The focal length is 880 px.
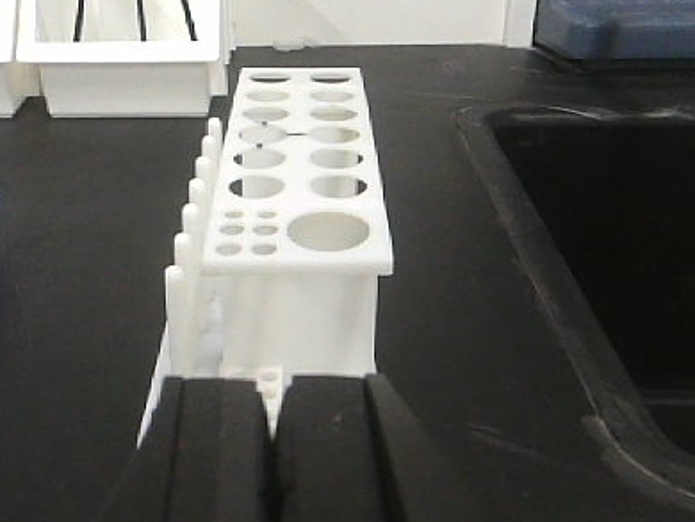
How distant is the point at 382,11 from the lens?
878 mm

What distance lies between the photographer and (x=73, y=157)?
625 millimetres

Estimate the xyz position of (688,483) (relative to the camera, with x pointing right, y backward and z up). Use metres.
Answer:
(0.131, -0.362, -0.085)

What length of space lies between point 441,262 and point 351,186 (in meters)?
0.150

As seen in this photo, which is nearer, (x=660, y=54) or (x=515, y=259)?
(x=515, y=259)

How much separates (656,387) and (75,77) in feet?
1.892

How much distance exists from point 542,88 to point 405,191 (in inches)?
9.85

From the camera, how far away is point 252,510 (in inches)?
3.46

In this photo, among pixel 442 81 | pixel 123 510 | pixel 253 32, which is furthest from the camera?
pixel 253 32

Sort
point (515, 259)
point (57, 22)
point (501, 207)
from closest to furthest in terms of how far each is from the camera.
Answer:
point (515, 259) → point (501, 207) → point (57, 22)

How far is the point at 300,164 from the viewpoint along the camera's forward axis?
382 millimetres

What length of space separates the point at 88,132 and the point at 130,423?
1.159 feet

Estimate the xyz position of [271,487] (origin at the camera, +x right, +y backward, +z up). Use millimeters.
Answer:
(-8, -93, -24)

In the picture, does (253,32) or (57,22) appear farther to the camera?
(253,32)

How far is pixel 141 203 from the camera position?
1.844ft

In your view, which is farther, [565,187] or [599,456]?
[565,187]

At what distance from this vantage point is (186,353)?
37.2 centimetres

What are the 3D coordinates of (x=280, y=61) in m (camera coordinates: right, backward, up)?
(-0.064, -0.840, 0.193)

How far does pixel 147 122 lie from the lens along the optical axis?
2.263 ft

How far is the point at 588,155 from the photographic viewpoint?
729 mm

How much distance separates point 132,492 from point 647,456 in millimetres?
322

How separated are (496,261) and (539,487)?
0.177 metres

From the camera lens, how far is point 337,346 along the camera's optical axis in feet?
1.219
